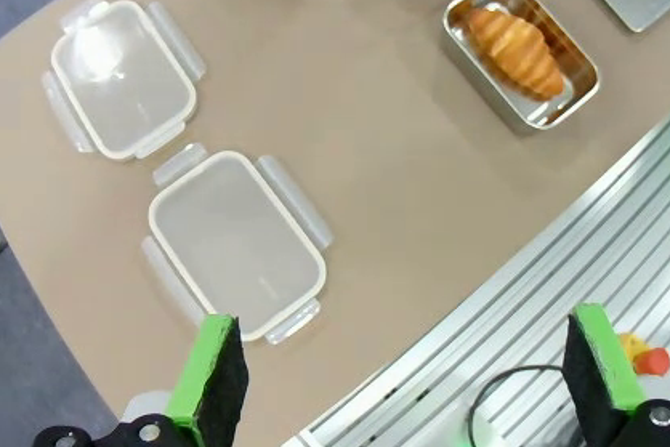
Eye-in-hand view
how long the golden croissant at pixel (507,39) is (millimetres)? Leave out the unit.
142
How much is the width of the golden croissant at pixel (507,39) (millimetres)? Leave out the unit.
69
